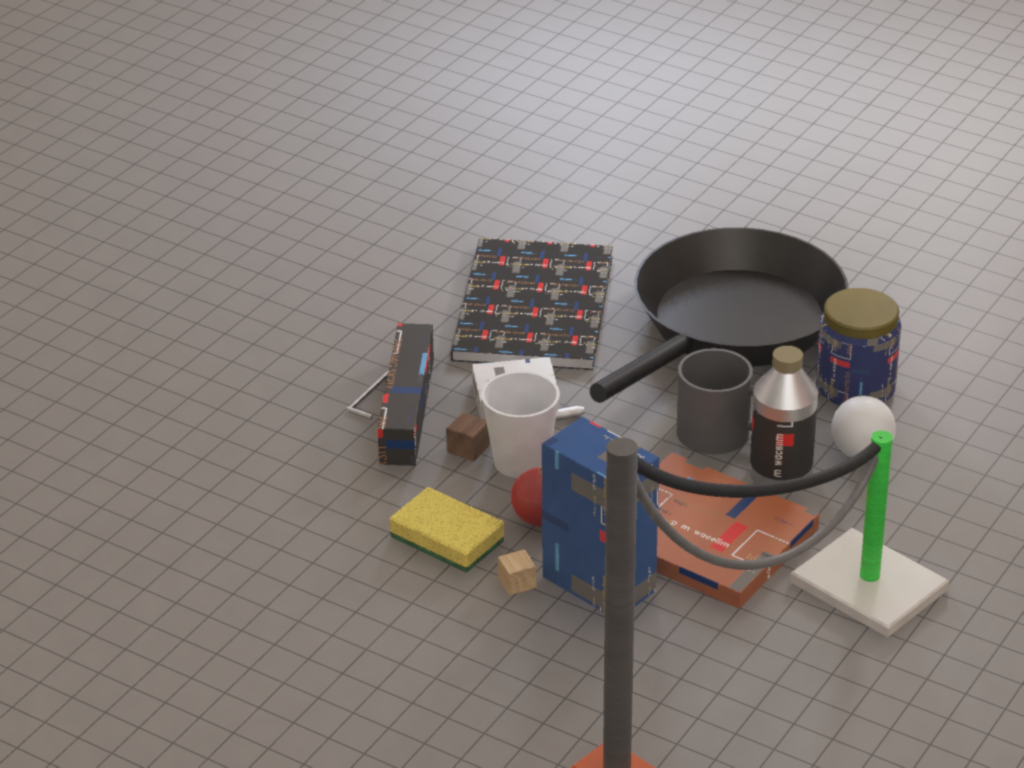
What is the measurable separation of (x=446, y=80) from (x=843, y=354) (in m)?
0.852

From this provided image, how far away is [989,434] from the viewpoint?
9.204 feet

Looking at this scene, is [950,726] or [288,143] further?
[288,143]

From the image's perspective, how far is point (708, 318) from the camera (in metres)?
2.981

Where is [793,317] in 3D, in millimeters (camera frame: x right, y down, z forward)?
(317, -75, 2980)

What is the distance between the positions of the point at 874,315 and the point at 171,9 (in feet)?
4.100

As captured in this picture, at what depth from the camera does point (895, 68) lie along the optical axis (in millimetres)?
3450

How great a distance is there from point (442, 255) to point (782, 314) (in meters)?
0.410

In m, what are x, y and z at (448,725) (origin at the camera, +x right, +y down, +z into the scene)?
(-0.059, 0.317, 2.452)

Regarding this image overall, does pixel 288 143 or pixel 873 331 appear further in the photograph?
pixel 288 143

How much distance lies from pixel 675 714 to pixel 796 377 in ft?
1.313

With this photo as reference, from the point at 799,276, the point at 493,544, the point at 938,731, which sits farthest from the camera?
the point at 799,276

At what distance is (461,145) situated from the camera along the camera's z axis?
3303mm

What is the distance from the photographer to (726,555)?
8.578ft

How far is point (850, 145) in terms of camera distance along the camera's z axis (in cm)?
329.2

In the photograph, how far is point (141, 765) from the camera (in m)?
2.414

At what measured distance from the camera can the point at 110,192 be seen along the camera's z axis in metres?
3.223

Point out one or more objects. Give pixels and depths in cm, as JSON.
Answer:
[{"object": "cup", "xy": [519, 419], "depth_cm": 269.4}, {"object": "box", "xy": [406, 395], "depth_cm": 279.2}]
